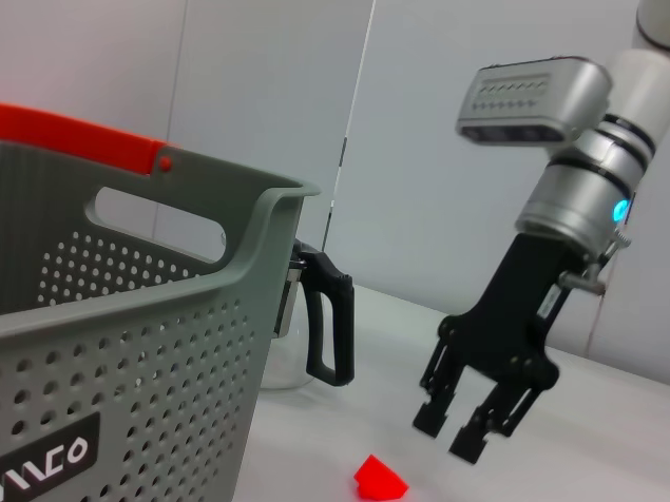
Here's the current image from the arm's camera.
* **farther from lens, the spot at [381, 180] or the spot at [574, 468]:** the spot at [381, 180]
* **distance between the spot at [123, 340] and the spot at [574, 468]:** 17 inches
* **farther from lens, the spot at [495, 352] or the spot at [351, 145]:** the spot at [351, 145]
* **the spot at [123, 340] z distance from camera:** 9 inches
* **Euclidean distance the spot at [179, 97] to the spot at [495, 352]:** 15 inches
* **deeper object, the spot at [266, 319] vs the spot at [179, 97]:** the spot at [179, 97]
